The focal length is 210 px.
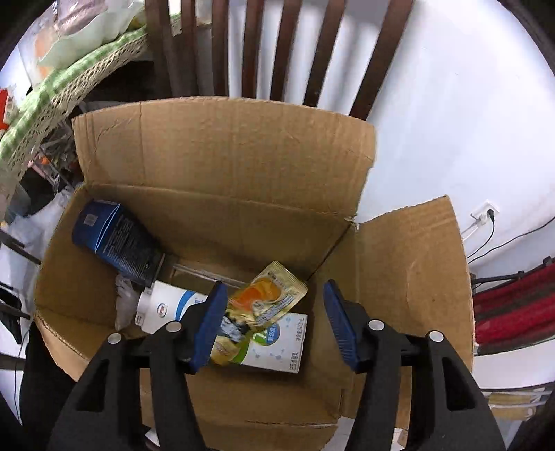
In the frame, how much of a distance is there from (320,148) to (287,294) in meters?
0.17

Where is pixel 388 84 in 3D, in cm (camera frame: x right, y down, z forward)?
(21.9, -28.4, 30.3)

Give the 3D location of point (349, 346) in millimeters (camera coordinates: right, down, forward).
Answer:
(28, 45, 70)

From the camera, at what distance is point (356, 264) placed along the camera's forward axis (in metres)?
0.15

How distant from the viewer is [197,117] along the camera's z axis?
0.433 ft

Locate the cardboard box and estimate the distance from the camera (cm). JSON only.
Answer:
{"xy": [222, 146], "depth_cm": 14.4}

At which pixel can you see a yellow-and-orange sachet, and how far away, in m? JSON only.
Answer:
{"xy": [267, 298], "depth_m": 0.239}

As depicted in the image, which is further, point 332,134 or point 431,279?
point 332,134

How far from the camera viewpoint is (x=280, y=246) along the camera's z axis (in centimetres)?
22.4

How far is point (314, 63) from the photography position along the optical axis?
211 mm

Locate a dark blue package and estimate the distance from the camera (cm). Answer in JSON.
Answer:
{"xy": [118, 239], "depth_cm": 18.7}

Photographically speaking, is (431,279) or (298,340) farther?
(298,340)

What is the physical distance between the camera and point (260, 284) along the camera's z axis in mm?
248

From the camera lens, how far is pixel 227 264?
28.6 centimetres

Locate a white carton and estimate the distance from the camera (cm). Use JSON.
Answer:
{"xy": [274, 347], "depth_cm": 21.2}

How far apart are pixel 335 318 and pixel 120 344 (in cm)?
9.2

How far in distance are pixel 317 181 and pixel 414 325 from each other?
0.12 meters

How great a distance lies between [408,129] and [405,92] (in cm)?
9.3

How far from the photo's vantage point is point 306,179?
6.09 inches

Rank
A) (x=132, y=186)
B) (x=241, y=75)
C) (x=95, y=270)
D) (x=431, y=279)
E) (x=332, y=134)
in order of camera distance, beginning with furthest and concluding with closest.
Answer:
(x=241, y=75)
(x=95, y=270)
(x=132, y=186)
(x=332, y=134)
(x=431, y=279)

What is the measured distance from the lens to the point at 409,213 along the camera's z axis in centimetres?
12.6
